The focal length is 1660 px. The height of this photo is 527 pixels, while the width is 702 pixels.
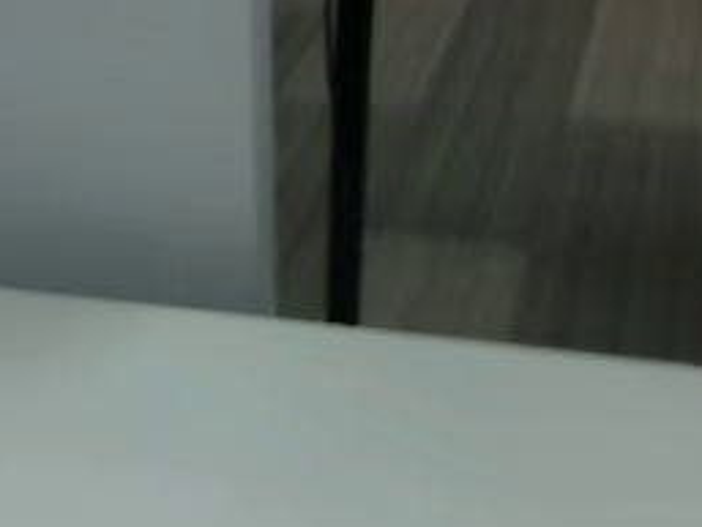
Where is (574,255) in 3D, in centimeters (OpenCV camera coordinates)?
(26.6, -0.9, 205.3)

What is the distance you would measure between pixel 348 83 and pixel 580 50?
1173 mm

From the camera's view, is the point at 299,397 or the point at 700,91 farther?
the point at 700,91

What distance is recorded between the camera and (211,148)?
701 millimetres

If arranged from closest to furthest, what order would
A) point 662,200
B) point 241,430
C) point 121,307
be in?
point 241,430 < point 121,307 < point 662,200

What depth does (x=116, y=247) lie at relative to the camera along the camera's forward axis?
2.404 ft

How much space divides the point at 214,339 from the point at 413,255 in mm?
1396

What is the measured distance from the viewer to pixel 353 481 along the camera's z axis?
0.579 meters

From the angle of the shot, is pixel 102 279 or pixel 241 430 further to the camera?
pixel 102 279

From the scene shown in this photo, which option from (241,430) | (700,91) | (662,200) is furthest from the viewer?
(700,91)

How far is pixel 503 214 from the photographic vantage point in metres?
2.149

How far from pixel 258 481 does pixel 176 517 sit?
34 millimetres

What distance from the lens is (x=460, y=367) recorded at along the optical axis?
0.645 m

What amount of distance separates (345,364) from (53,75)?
178 millimetres

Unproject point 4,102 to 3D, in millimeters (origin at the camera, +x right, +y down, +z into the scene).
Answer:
(-148, -70, 707)

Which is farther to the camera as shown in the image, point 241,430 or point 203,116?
point 203,116

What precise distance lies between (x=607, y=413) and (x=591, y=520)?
2.52 inches

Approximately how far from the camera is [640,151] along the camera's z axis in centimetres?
230.0

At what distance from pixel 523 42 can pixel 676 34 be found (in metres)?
0.231

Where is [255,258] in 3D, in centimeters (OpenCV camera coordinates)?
(-4.1, -0.3, 72.6)

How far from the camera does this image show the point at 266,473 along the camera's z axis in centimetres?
58.4

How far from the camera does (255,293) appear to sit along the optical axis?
2.405 feet

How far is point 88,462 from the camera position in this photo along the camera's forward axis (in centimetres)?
58.8
